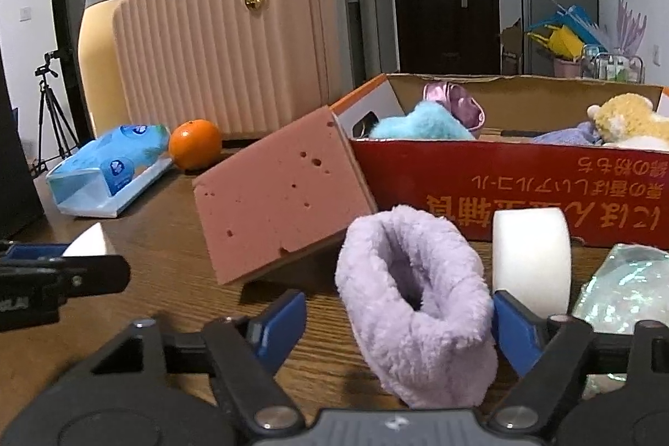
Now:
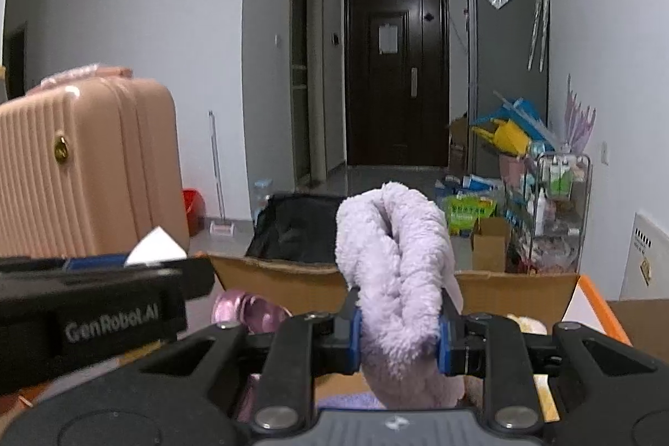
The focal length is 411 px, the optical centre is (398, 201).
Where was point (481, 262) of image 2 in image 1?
hidden
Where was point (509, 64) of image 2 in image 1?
out of view
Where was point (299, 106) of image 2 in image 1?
[354, 18]
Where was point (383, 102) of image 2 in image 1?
[434, 13]
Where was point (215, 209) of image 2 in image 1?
hidden
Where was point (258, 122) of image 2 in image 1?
hidden
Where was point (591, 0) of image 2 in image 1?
out of view
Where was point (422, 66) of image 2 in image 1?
out of view
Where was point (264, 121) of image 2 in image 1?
hidden
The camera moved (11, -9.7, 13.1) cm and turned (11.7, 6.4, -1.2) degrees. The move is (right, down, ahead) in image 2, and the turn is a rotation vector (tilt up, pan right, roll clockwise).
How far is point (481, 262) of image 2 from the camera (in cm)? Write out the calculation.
Match in image 1: hidden, so can't triangulate
Depth ≈ 194.0 cm
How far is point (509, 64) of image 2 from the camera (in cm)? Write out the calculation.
Match in image 1: out of view, so can't triangulate
Depth ≈ 264.9 cm
